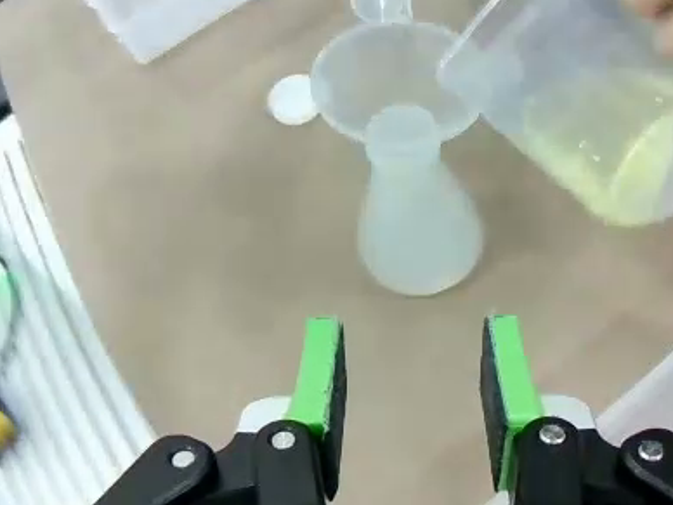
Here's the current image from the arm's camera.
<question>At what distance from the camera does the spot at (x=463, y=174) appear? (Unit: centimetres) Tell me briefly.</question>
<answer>From the lens, the spot at (x=463, y=174) is about 54.7 centimetres away.</answer>
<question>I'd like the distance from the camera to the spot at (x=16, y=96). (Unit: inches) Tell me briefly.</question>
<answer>The range from the camera to the spot at (x=16, y=96) is 27.6 inches.</answer>
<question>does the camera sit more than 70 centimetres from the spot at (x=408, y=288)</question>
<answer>No.</answer>
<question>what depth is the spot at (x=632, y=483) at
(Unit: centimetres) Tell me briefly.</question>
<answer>The distance from the camera to the spot at (x=632, y=483) is 9.3 centimetres.</answer>
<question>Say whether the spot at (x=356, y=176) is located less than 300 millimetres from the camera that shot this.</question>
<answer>No.</answer>
